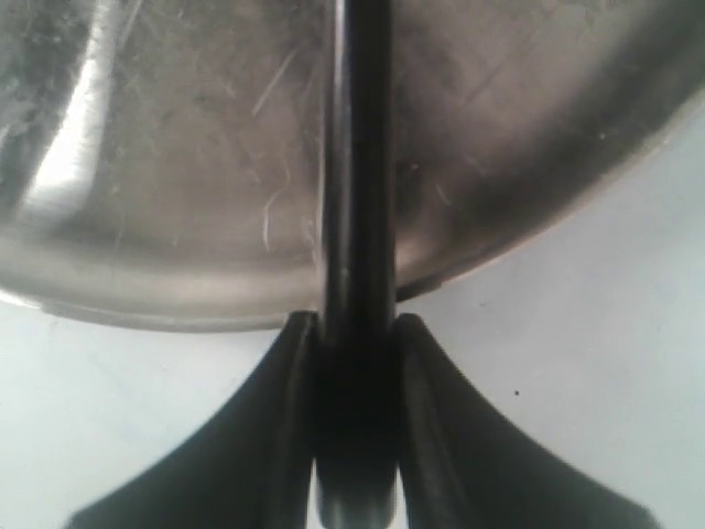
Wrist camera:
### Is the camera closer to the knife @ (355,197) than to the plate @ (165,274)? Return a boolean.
true

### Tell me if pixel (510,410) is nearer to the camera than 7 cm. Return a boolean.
false

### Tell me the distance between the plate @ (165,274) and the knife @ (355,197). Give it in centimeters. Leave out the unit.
5.7

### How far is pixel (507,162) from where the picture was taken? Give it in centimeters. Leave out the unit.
12.3

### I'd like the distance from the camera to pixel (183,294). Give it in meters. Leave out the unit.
0.133

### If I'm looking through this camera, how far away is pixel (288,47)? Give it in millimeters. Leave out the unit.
116

